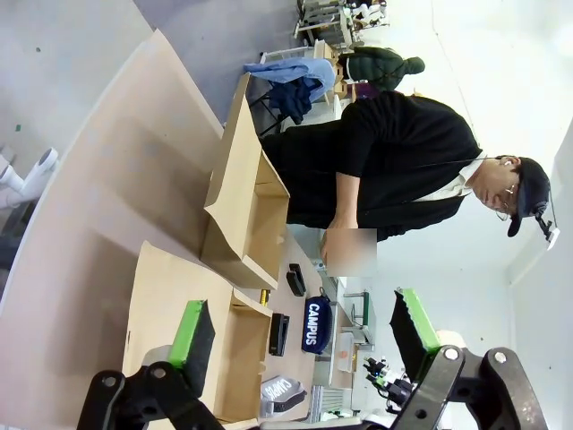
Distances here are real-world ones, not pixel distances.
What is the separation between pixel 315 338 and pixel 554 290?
3401 millimetres

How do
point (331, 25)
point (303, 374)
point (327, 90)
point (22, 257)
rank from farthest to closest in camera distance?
point (331, 25) → point (327, 90) → point (303, 374) → point (22, 257)

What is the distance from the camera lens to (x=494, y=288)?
3.661m

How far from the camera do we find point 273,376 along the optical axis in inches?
33.56

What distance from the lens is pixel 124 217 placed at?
0.407 meters

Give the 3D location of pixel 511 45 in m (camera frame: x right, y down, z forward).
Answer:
(2.700, -2.090, 2.804)

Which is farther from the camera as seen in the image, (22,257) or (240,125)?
(240,125)

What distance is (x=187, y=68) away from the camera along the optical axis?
1.810 meters

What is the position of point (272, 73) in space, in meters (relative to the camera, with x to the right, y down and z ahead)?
(-0.108, -1.151, 2.374)

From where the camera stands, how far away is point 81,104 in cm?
99.3

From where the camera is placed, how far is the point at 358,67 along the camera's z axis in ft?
9.798

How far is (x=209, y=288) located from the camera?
17.73 inches

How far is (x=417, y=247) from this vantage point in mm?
3967

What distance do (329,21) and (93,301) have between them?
4.269 meters

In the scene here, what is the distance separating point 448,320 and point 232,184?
4070 millimetres

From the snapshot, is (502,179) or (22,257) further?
(502,179)

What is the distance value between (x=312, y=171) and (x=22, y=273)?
0.803m

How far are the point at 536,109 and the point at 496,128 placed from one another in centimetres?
60.0

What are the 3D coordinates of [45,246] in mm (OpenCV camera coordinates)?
(-264, 30, 286)

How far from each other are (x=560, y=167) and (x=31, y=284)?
447.3 cm

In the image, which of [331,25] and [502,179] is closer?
[502,179]

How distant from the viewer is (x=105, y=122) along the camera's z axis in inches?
14.64

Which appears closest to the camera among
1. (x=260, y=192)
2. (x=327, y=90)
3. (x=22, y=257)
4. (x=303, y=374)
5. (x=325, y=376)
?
(x=22, y=257)
